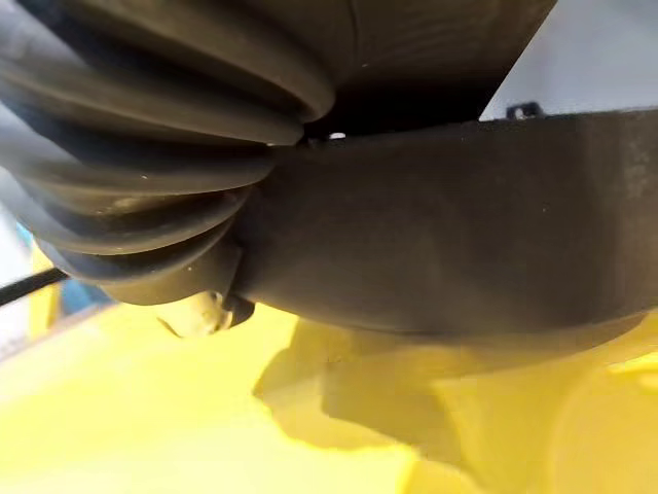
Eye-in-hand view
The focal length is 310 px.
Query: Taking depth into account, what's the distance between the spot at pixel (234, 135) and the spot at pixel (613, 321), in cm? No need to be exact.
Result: 13 cm
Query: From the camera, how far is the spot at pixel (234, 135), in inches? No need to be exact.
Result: 2 in
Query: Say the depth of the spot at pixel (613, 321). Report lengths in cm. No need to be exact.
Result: 10 cm
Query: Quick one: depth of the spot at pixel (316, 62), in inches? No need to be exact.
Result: 2 in
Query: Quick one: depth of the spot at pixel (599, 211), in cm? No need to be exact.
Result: 9 cm
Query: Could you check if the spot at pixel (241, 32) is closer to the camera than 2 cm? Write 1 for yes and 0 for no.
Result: 0
